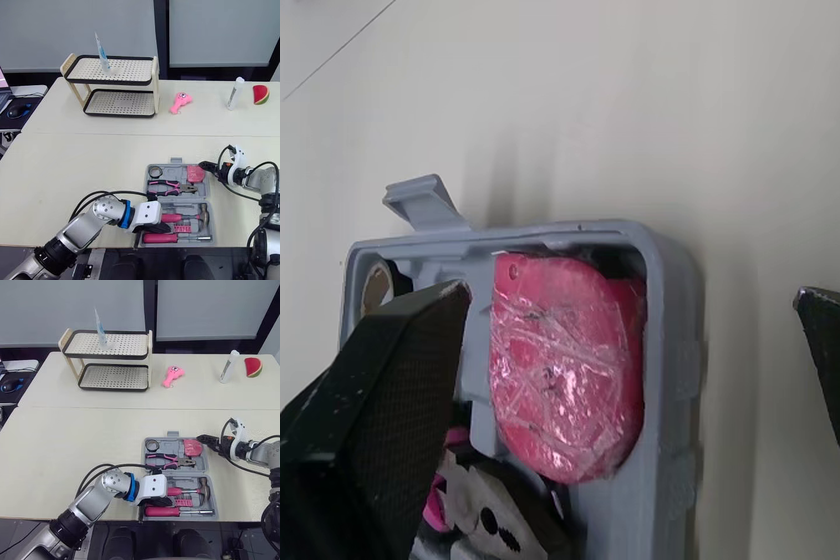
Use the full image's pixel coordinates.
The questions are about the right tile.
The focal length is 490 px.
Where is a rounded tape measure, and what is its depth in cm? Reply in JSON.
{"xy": [564, 380], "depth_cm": 11.7}
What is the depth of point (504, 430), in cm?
13.5
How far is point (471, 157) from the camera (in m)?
0.192
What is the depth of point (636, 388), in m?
0.107
